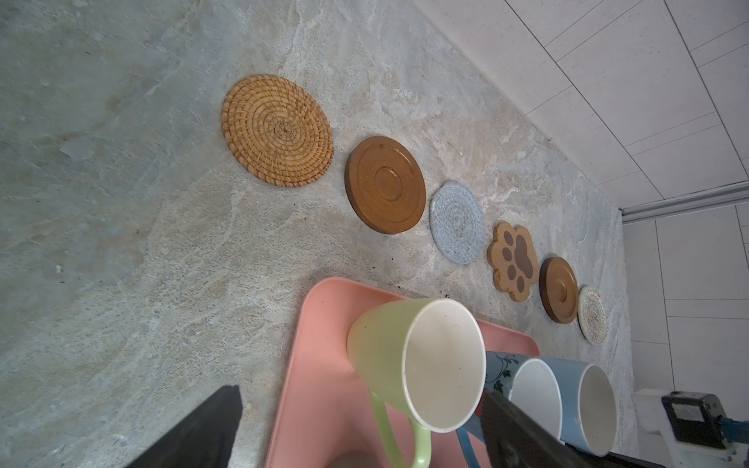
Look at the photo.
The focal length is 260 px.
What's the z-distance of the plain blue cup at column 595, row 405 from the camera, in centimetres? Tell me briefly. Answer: Roughly 28.5 cm from the viewpoint.
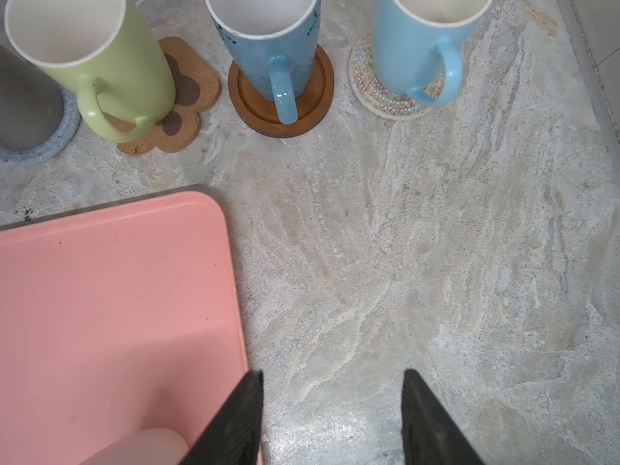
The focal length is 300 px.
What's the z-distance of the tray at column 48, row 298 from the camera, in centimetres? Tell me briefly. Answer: Roughly 28.1 cm from the viewpoint.
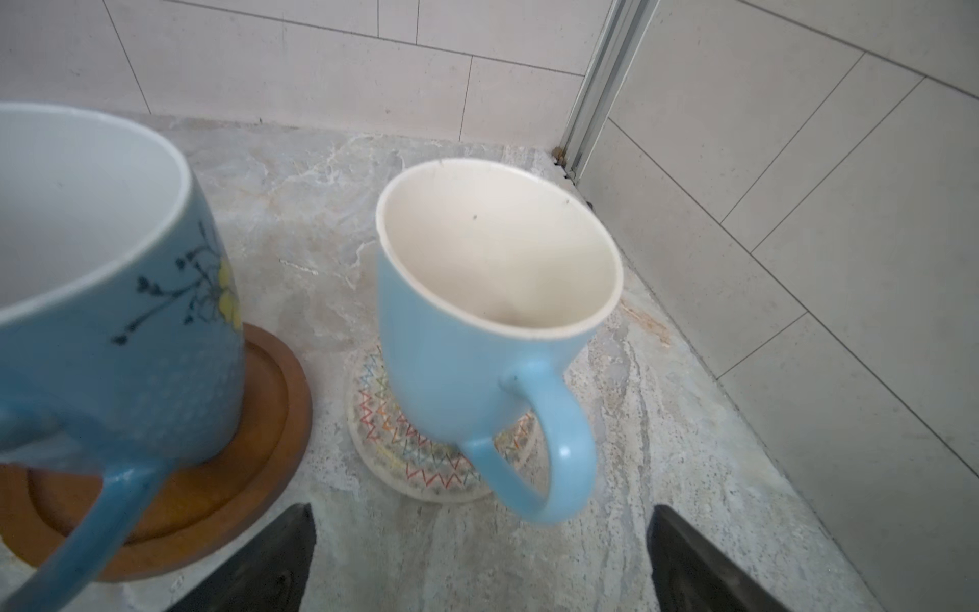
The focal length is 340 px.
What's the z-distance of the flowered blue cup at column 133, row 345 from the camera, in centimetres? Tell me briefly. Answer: Roughly 8.2 cm from the viewpoint.
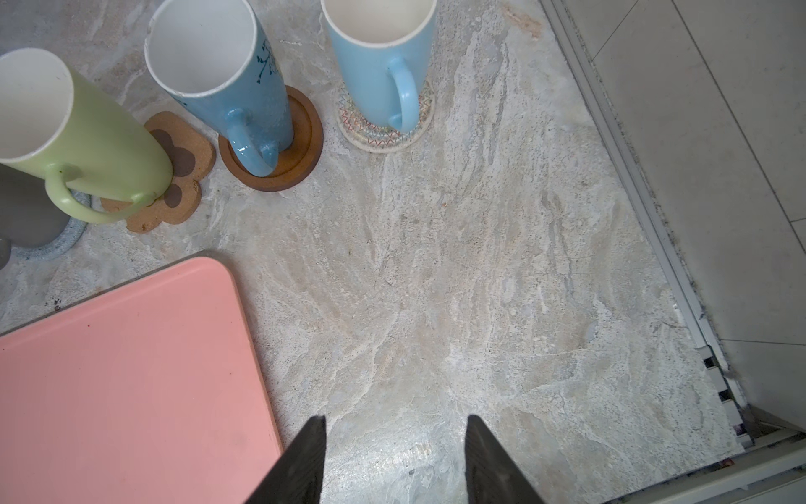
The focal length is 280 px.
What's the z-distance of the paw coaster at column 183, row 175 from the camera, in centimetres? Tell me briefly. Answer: Roughly 30.1 cm from the viewpoint.
